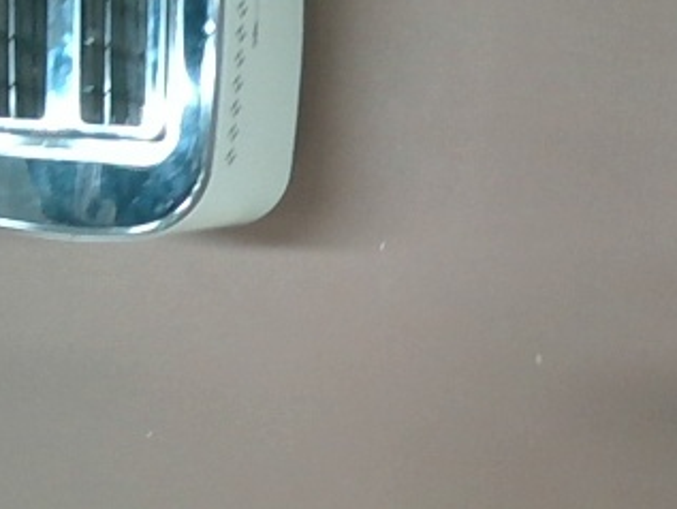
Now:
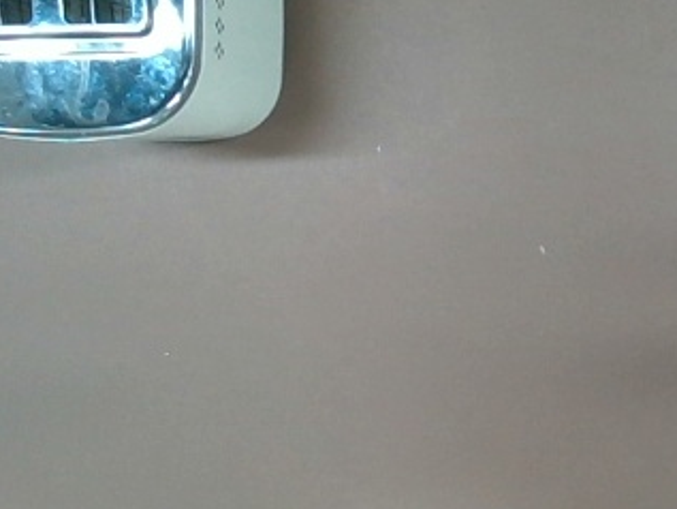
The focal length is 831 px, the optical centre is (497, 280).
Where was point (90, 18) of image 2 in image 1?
[104, 117]
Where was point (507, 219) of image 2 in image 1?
[505, 326]
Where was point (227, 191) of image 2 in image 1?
[226, 276]
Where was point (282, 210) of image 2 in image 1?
[280, 299]
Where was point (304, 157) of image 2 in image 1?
[306, 248]
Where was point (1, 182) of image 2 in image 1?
out of view
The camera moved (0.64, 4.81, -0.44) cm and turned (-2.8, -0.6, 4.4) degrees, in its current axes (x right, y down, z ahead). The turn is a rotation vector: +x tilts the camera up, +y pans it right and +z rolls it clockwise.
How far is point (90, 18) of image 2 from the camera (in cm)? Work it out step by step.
In image 1: (104, 117)
Lens distortion: small
Without the rotation = (104, 117) rotated by (2.8, 0.6, -4.4) degrees = (98, 106)
Shift in y = 106 - 18 = 88 px
Pixels from centre = 106 - 280 = -174 px
Depth = (focal length · move down - pixels from centre · move ahead) / shift = (831 · 4.81 - (-174) · (-0.44)) / 88 = (3997.11 - 76.56) / 88 = 3920.55 / 88 = 44.6 cm
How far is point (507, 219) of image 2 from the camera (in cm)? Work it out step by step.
In image 1: (505, 326)
Lens distortion: small
Without the rotation = (505, 326) rotated by (2.8, 0.6, -4.4) degrees = (516, 284)
Shift in y = 284 - 219 = 65 px
Pixels from centre = 284 - 280 = 4 px
Depth = (focal length · move down - pixels from centre · move ahead) / shift = (831 · 4.81 - 4 · (-0.44)) / 65 = (3997.11 - (-1.76)) / 65 = 3998.87 / 65 = 61.5 cm
